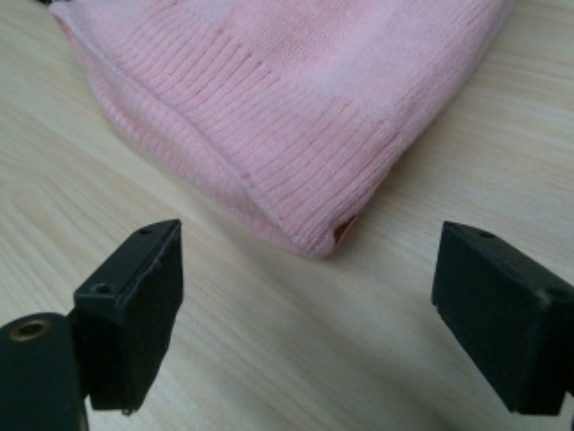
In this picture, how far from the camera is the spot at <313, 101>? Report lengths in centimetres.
13.1 cm.
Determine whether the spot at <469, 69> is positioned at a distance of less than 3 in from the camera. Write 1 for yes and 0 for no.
0
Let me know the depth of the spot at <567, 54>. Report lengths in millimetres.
145 mm.
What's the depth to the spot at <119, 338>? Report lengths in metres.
0.062 m.
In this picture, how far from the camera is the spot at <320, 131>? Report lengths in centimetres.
12.2 cm.
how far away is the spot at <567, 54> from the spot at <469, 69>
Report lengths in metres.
0.050 m.
